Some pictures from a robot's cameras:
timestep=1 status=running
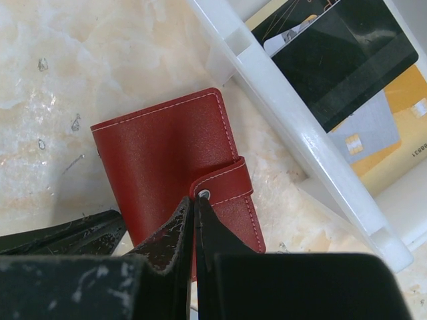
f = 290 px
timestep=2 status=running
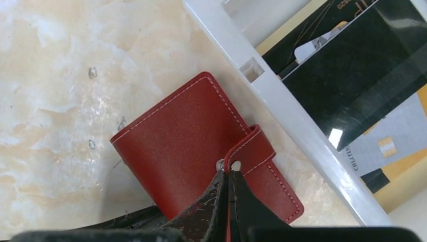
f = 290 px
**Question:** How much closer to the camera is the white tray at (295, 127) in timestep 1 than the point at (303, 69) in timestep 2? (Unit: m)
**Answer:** 0.06 m

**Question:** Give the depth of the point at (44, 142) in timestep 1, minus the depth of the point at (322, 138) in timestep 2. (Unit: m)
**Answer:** 0.07 m

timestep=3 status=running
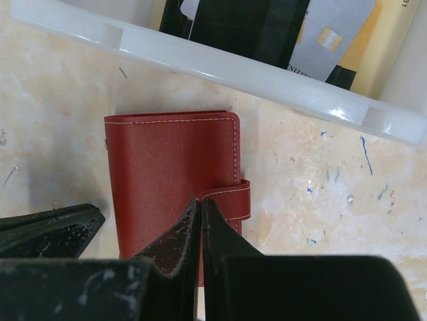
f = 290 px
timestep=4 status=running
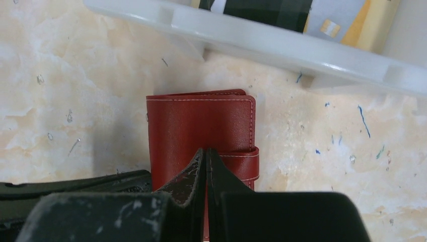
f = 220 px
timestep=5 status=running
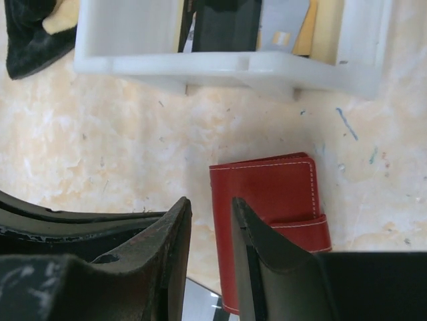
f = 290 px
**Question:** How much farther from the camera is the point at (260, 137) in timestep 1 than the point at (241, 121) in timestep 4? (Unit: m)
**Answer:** 0.03 m

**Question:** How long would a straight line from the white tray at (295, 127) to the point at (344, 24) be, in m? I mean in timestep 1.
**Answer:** 0.10 m

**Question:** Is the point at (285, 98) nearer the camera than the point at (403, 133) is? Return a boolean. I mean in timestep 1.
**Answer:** true

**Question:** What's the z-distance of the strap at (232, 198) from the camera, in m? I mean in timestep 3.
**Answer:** 0.16 m

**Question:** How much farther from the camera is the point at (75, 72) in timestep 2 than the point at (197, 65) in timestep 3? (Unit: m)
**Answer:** 0.10 m

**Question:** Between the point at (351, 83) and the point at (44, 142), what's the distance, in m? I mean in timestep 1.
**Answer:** 0.18 m

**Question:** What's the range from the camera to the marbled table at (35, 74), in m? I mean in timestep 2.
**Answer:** 0.20 m

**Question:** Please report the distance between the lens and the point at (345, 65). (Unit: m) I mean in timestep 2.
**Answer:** 0.16 m

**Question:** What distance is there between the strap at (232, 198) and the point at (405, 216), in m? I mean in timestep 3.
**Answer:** 0.11 m

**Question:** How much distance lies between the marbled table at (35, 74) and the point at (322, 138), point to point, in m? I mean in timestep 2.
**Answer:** 0.19 m

